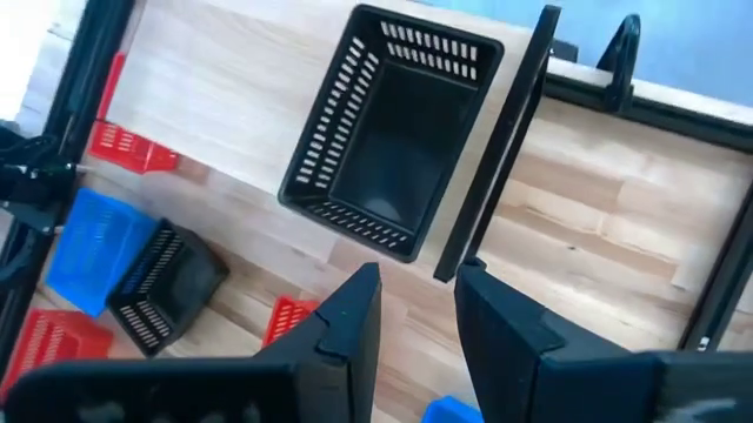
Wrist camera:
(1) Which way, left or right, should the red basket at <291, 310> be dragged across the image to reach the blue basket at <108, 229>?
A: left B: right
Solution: A: left
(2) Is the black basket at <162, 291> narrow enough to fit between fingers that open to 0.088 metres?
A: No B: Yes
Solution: A: No
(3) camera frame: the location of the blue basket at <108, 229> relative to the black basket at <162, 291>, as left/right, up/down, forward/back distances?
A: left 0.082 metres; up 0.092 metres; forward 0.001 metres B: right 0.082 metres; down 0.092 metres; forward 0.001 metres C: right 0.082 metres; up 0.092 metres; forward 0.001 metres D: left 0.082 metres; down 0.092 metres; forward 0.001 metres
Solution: A: left 0.082 metres; up 0.092 metres; forward 0.001 metres
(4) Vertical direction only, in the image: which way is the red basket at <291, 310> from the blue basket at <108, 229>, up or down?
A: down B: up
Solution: A: down
